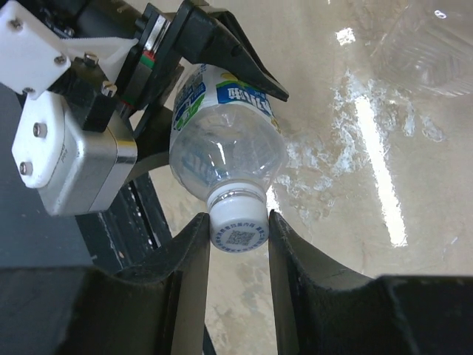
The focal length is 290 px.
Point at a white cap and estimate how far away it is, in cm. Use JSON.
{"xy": [239, 216], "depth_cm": 13.0}
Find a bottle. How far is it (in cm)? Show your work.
Location: (227, 148)
Edge pixels: (170, 147), (277, 172)
Span in pixels = sqrt((277 - 170)**2 + (172 - 147)**2) = 110 px
True span ~ 6.4 cm
Distance = focal length * true span / span in pixels = 290 * 6.4 / 110 = 16.9 cm
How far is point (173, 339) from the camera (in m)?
0.07
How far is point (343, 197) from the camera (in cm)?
32.2
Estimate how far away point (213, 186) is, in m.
0.15
